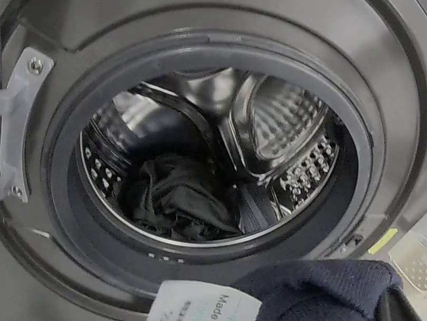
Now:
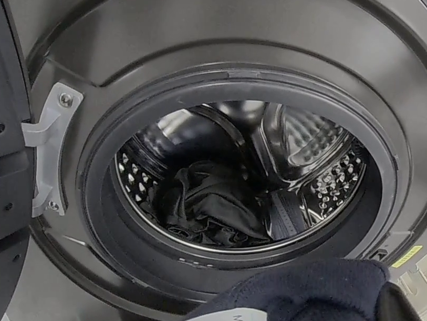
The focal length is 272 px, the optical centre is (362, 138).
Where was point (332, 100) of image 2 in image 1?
[310, 70]
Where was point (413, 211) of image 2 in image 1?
[387, 193]
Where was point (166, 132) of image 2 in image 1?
[130, 125]
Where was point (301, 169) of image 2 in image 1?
[270, 162]
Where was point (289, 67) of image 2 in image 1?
[269, 35]
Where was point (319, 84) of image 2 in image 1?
[298, 54]
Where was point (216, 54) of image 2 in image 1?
[195, 19]
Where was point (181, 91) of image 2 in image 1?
[159, 55]
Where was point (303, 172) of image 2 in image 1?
[272, 166]
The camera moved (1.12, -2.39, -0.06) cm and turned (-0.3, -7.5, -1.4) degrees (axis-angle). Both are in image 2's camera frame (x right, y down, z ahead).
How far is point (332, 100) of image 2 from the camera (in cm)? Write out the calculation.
In image 1: (310, 70)
Lens distortion: small
Corrected for the turn = (310, 70) rotated by (0.3, 7.5, 1.4) degrees = (348, 69)
Shift in y = 69 - 100 = -31 px
Pixels from centre = 69 - 138 = -69 px
Depth = (focal length · move down - pixels from centre · move ahead) / shift = (272 · (-2.39) - (-69) · (-0.06)) / (-31) = (-650.08 - 4.14) / (-31) = -654.22 / (-31) = 21.1 cm
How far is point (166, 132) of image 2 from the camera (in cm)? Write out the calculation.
In image 1: (130, 125)
Lens distortion: too large to triangulate
Depth ≈ 44.7 cm
